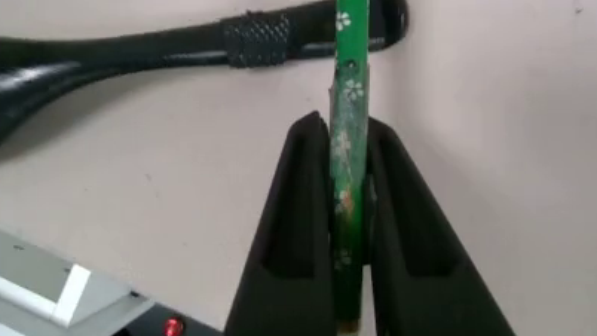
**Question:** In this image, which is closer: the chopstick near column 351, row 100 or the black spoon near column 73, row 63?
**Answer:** the chopstick

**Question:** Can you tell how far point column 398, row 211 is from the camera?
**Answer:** 0.098 meters

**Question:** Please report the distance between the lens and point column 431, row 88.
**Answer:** 0.149 meters

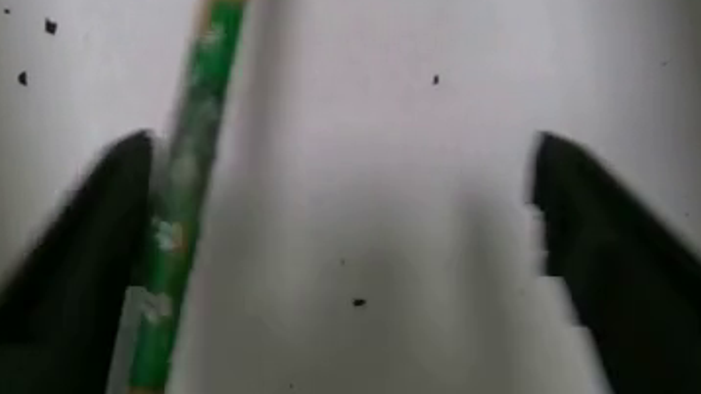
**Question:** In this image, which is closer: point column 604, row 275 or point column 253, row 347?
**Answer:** point column 604, row 275

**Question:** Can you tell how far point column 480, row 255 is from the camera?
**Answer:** 0.192 meters

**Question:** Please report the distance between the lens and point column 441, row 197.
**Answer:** 0.190 meters

